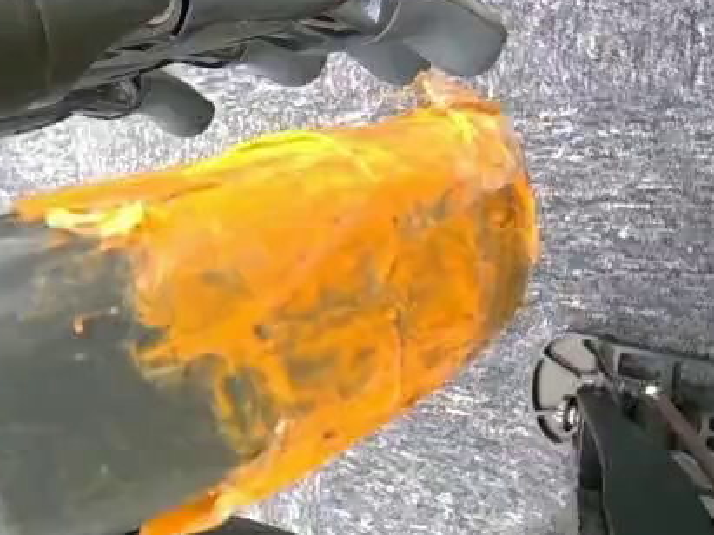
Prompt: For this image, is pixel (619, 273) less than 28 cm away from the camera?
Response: No

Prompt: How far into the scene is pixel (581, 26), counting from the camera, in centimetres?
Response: Roughly 56.3 cm

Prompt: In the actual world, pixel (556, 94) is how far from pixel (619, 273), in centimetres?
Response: Roughly 14.3 cm

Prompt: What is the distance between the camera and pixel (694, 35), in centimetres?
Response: Roughly 51.9 cm

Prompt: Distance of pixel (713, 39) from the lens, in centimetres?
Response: Roughly 51.2 cm

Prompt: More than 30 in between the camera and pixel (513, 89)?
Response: No

